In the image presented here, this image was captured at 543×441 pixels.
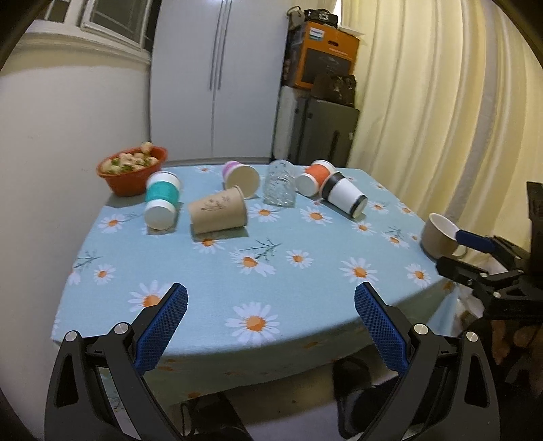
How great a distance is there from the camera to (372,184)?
0.62 metres

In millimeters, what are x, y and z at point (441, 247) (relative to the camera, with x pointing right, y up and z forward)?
(350, -43, 328)

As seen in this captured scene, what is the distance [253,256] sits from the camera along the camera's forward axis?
1.035 ft

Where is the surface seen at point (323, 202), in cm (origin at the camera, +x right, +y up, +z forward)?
(11.9, 5.6, 47.7)

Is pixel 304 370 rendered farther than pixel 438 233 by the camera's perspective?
Yes

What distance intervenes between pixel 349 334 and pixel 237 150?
1657 mm

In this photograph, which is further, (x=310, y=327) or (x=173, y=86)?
(x=173, y=86)

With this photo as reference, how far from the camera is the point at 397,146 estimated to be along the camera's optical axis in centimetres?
100.0

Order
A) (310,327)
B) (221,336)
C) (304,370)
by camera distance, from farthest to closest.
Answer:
(304,370)
(310,327)
(221,336)

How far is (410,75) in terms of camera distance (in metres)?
0.75

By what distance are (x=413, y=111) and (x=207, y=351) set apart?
1304 millimetres

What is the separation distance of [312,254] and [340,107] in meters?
1.18

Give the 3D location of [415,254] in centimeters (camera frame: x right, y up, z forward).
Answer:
(29.8, -5.9, 36.2)

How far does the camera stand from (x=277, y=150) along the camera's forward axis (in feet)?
5.52

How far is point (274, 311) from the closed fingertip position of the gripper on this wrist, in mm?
133

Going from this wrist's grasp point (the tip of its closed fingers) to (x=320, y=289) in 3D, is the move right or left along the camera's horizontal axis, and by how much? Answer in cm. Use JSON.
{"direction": "right", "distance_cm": 6.7}

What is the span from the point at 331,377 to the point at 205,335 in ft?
1.72

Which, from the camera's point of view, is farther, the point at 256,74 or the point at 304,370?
the point at 256,74

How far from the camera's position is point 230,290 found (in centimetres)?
26.0

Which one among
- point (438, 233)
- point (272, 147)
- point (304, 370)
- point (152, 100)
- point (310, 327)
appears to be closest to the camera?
point (310, 327)

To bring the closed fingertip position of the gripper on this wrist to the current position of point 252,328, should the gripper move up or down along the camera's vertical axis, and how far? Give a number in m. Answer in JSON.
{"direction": "down", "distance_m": 0.082}

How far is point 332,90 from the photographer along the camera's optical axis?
1091 mm

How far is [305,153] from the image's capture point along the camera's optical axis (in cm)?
131.5

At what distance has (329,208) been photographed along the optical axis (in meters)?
0.46

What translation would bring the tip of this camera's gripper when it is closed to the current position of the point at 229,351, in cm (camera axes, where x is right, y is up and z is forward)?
(-4.7, -10.1, 6.6)

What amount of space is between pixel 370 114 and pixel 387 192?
84.0 cm

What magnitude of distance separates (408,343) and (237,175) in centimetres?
40.1
